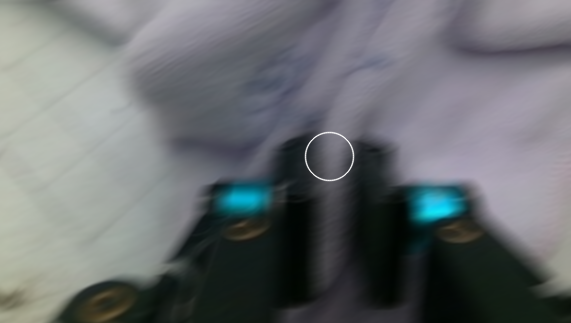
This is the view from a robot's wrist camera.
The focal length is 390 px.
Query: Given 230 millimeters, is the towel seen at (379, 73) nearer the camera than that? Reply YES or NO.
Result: YES.
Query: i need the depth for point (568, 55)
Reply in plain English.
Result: Roughly 127 millimeters.
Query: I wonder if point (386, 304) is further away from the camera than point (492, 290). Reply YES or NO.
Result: YES.
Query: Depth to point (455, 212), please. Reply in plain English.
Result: It's roughly 76 millimeters from the lens.
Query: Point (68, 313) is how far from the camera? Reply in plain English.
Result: Roughly 53 millimeters.
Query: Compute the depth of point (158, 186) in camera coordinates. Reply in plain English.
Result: I'd say 113 millimeters.
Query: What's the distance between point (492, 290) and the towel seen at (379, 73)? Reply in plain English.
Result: Somewhere around 63 millimeters.
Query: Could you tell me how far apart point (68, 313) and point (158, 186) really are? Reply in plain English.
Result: About 62 millimeters, straight-line.
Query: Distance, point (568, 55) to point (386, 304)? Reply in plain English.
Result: Around 112 millimeters.
